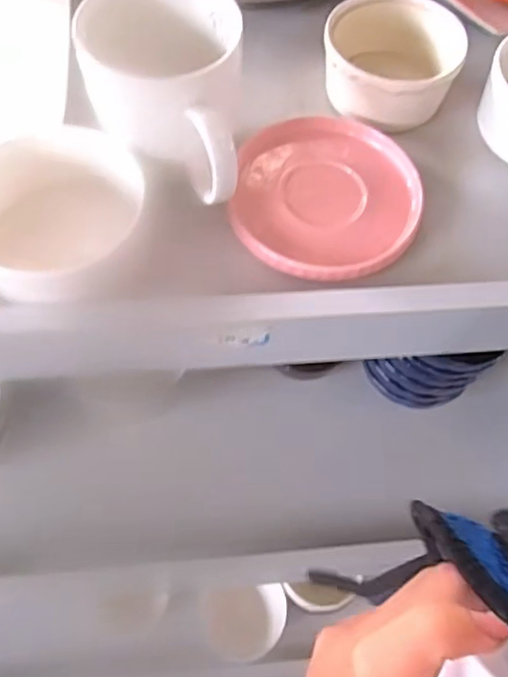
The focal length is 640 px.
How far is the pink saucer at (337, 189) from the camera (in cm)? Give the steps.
Edge pixels: (228, 201), (424, 201)
Physical size ≈ 12.3 cm
Size in the image = 424 − 228 = 196 px
Distance from the camera = focal length × physical size / size in the image = 640 × 12.3 / 196 = 40.2 cm
